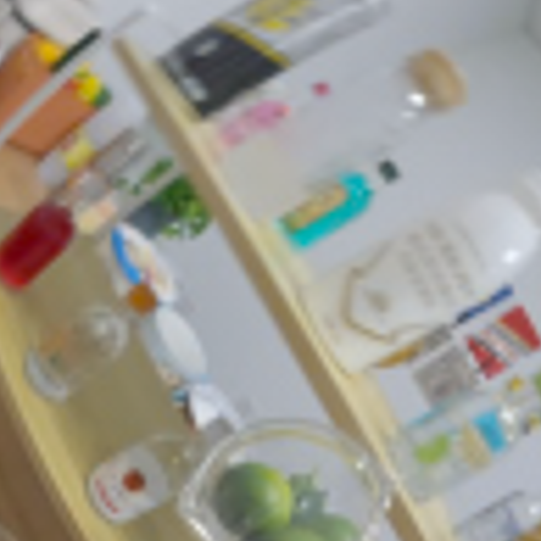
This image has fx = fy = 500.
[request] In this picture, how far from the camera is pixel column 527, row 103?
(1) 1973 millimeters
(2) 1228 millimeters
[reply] 1
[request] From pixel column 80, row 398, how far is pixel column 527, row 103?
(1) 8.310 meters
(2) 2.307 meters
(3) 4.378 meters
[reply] 2
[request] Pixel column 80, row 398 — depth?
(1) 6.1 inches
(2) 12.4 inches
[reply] 2
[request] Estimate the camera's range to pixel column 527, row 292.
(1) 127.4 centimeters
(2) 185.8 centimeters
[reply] 2
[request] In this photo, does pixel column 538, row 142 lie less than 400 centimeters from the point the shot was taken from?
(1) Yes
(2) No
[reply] 1
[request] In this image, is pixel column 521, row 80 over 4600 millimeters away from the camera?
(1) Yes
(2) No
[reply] 2
